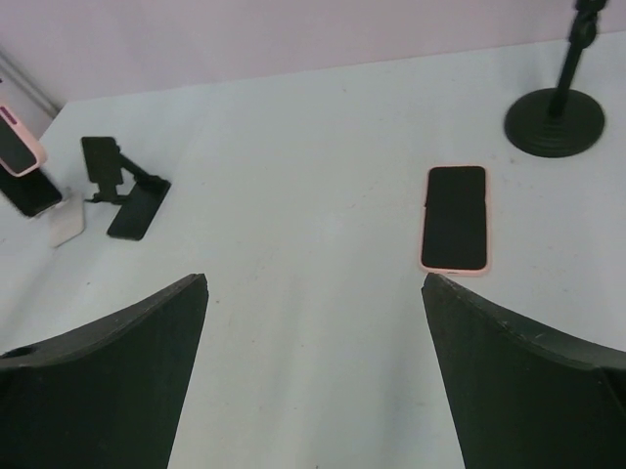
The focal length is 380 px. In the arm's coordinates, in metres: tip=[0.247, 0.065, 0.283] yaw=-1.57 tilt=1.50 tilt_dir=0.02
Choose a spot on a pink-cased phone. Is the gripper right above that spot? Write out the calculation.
Pink-cased phone: pixel (483, 271)
Going straight down, the gripper lands at: (395, 411)
Gap right in the picture ~ 0.109 m
Gap up in the picture ~ 0.131 m
Picture right, in the arm's axes = (cos(yaw), sin(yaw)) = (cos(-1.57), sin(-1.57)) = (0.001, -1.000)
Picture up, in the arm's axes = (-sin(yaw), cos(yaw)) = (1.000, 0.001)
Move = gap right * picture right + gap up * picture up = 0.109 * (0.001, -1.000) + 0.131 * (1.000, 0.001) = (0.131, -0.109) m
Target = tip + move = (0.247, 0.065) + (0.131, -0.109) = (0.378, -0.044) m
Distance to move = sqrt(0.131**2 + (-0.109)**2) = 0.170 m
Lined up (within 0.02 m)? 0.170 >= 0.02, so no
